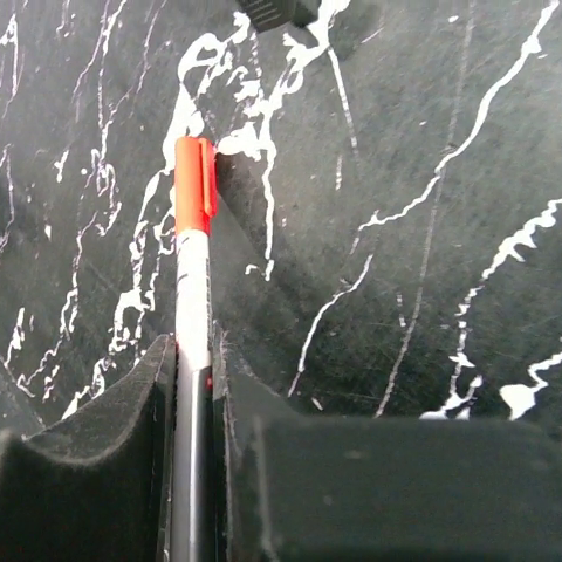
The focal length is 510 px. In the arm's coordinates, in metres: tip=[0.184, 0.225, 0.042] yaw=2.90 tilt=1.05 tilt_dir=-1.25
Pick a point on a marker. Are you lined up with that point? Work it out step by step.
Marker: pixel (191, 533)
Going straight down, the gripper lands at: (261, 334)
Error right in the picture ≈ 0.035 m, after correcting for the viewing angle (in raw pixels, the point is left of the landing spot)
Error up in the picture ≈ -0.028 m
Picture right, in the arm's axes = (cos(yaw), sin(yaw)) = (cos(2.90), sin(2.90)) = (-0.971, 0.239)
Picture up, in the arm's axes = (-sin(yaw), cos(yaw)) = (-0.239, -0.971)
Move = error right · picture right + error up · picture up = 0.035 · (-0.971, 0.239) + (-0.028) · (-0.239, -0.971) = (-0.027, 0.036) m
Target = tip + move = (0.184, 0.225) + (-0.027, 0.036) = (0.157, 0.261) m
Distance to move = √((-0.027)² + 0.036²) = 0.045 m
Lined up (within 0.02 m)? 0.045 ≥ 0.02, so no
